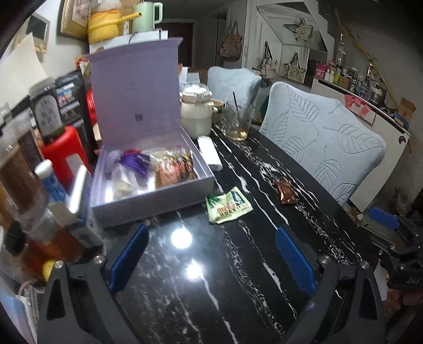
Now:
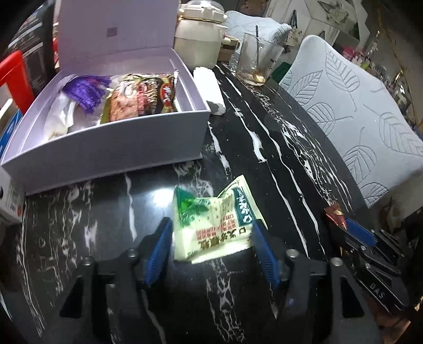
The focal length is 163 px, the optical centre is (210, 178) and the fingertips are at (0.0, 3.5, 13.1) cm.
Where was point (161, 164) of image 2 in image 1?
[194, 204]
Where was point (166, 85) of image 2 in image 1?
[188, 160]
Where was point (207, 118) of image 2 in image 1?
[214, 178]
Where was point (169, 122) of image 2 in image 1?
[195, 184]
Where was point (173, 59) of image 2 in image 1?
[183, 135]
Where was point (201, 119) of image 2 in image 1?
[210, 179]
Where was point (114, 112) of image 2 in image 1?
[163, 179]
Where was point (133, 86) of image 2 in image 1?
[169, 162]
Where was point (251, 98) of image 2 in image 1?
[238, 152]
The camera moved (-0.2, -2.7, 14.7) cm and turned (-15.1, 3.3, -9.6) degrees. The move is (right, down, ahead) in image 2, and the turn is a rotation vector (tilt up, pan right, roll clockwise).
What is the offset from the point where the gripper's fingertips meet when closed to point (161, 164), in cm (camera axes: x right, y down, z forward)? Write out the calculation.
In image 1: (194, 204)
Lens distortion: small
With the camera's turn undone = (194, 204) rotated by (15.1, -3.3, 9.6) degrees = (184, 157)
Parallax in x = 184 − 161 = 23 px
Pixels from centre = 184 − 210 = -26 px
Depth = (focal length × move right − pixels from centre × move ahead) / parallax = (163 × (-0.2) − (-26) × 14.7) / 23 = (-32.6 − (-382.2)) / 23 = 349.6 / 23 = 15.2 cm
Right of the camera = (x − centre x) × depth / focal length = (161 − 210) × 15.2 / 163 = -4.6 cm
Down from the camera = (y − centre y) × depth / focal length = (164 − 178) × 15.2 / 163 = -1.3 cm
Offset = (right, down, depth) − fingertips = (-4.6, -1.3, 15.2) − (0.0, 3.5, 13.1) = (-4.6, -4.8, 2.1) cm
Would the fingertips close on that exact spot? no
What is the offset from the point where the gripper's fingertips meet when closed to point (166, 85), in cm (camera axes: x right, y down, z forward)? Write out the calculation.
In image 1: (188, 160)
Lens distortion: too large to triangulate
Estimated depth ≈ 14.3 cm
Right of the camera ≈ -4.5 cm
Down from the camera ≈ -9.6 cm
Offset = (right, down, depth) − fingertips = (-4.5, -9.6, 14.3) − (0.0, 3.5, 13.1) = (-4.5, -13.1, 1.2) cm
Would the fingertips close on that exact spot? no
